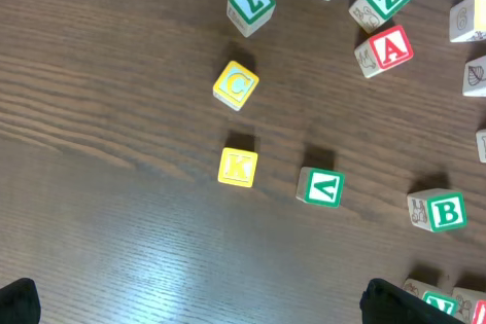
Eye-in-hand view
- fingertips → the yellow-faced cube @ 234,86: 22.3 centimeters
